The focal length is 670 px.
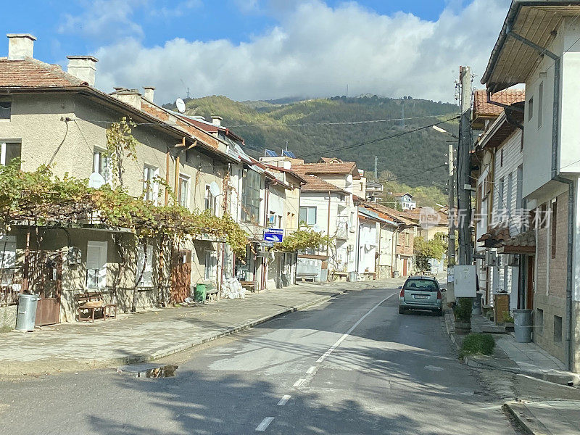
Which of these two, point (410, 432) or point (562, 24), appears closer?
point (410, 432)

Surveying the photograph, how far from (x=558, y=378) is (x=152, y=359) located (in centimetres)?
789

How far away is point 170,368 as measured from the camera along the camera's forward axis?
12539 mm

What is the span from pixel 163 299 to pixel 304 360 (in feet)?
42.2

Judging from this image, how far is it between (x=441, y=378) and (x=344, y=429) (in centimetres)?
498

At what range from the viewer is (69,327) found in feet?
58.1

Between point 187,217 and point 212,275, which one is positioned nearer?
point 187,217

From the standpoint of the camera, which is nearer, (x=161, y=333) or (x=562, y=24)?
(x=562, y=24)

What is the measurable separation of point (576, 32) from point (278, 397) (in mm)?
9064

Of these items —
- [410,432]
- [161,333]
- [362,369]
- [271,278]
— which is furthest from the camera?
[271,278]

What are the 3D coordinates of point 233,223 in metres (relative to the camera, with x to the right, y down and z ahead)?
(-2.02, 0.22, 23.67)

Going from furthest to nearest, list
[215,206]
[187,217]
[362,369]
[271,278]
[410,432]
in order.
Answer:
1. [271,278]
2. [215,206]
3. [187,217]
4. [362,369]
5. [410,432]

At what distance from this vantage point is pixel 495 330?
2053cm

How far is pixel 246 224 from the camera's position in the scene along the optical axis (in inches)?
1416

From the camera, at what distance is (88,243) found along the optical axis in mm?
19781

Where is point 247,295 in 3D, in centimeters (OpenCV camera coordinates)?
(-228, 419, 3588)

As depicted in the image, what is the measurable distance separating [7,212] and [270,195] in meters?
26.9

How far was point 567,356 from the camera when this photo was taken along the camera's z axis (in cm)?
1316

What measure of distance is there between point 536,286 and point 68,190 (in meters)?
11.7

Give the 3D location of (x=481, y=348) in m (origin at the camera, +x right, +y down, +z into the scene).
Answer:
(4.25, 2.91, 14.85)

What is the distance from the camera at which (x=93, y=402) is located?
29.7 feet

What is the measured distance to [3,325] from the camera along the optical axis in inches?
633

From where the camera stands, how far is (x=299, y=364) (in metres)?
13.2
